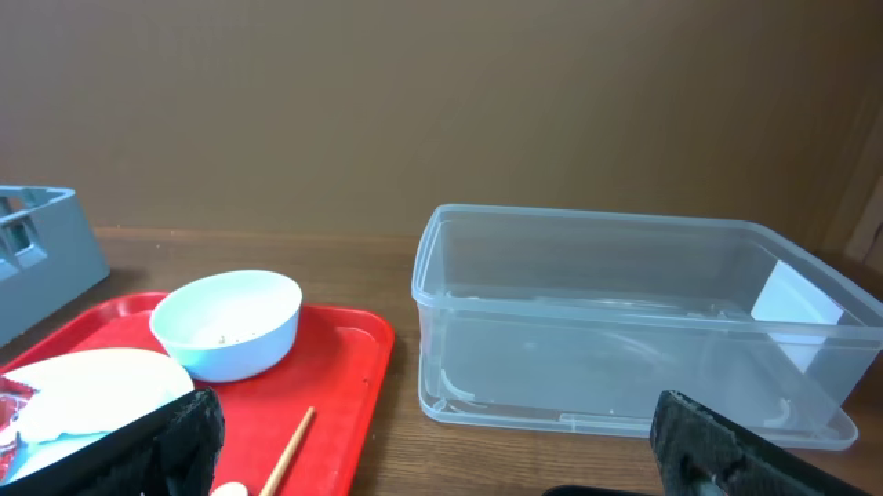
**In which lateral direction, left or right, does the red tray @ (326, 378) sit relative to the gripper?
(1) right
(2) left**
2

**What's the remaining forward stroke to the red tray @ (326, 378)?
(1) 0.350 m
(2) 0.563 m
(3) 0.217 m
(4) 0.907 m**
3

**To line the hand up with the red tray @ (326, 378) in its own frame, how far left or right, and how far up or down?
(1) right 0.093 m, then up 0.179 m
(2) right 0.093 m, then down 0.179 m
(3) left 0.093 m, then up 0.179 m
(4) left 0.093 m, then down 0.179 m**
4

